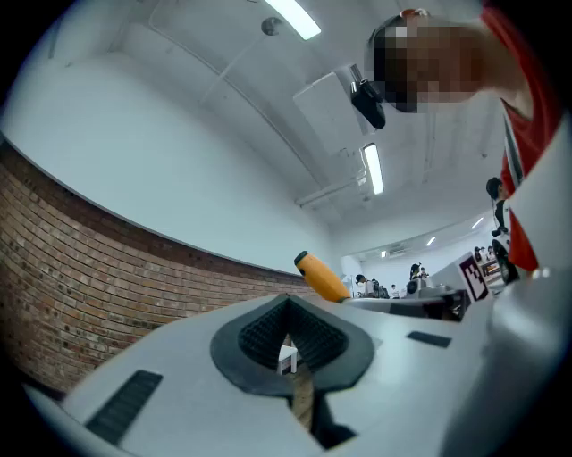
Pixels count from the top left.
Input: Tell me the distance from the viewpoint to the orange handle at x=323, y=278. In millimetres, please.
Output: Maybe 126 millimetres.
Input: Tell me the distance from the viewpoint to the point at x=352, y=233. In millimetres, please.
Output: Maybe 3482 millimetres.
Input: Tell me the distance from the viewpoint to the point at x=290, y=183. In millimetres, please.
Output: Maybe 2684 millimetres.
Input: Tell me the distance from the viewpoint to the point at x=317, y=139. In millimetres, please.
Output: Maybe 1993 millimetres.
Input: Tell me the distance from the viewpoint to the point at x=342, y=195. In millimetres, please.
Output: Maybe 3079 millimetres.
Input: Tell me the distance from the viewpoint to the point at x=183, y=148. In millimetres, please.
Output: Maybe 1002 millimetres.
